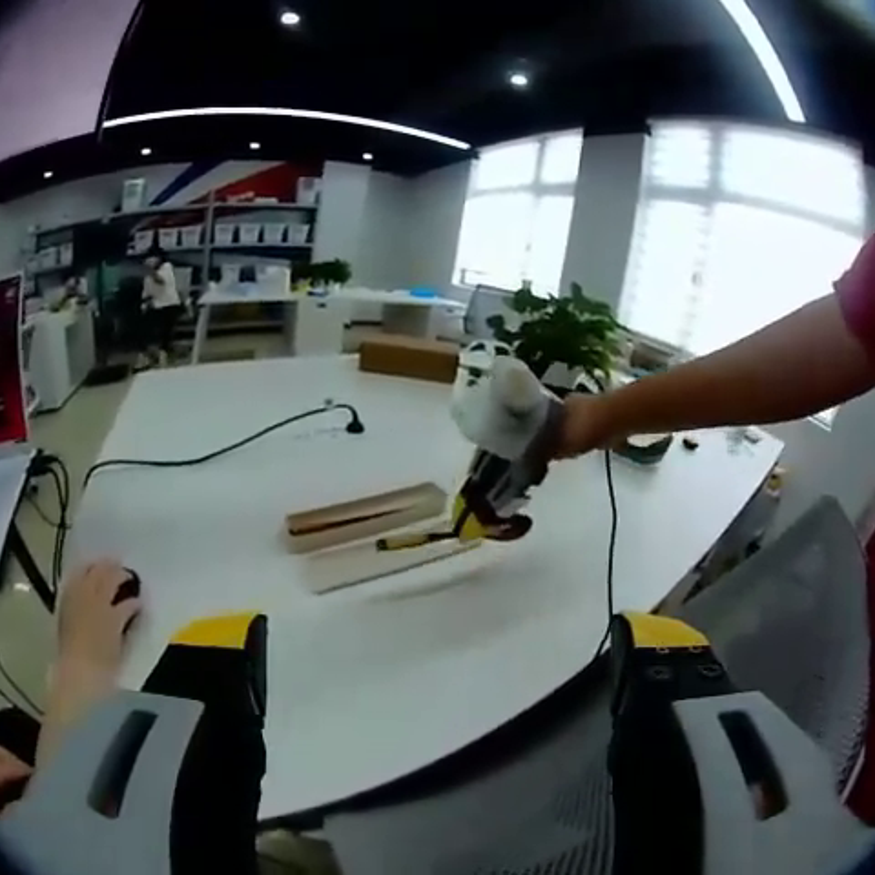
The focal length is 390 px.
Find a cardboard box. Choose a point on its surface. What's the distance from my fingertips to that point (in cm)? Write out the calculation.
Where the fingertips would meet: at (447, 591), depth ≈ 12.4 cm
Cardboard box: at (387, 354), depth ≈ 113.3 cm
Forward = object depth − fingertip depth = 113.3 − 12.4 = 100.9 cm
Right of the fingertips ≈ -20.1 cm
Down from the fingertips ≈ -31.5 cm
Total distance = √(forward² + right² + down²) = √(100.9² + (-20.1)² + (-31.5)²) = 107.6 cm
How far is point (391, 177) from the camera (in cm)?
521.0
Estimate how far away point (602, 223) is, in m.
2.733
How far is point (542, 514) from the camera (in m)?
0.597
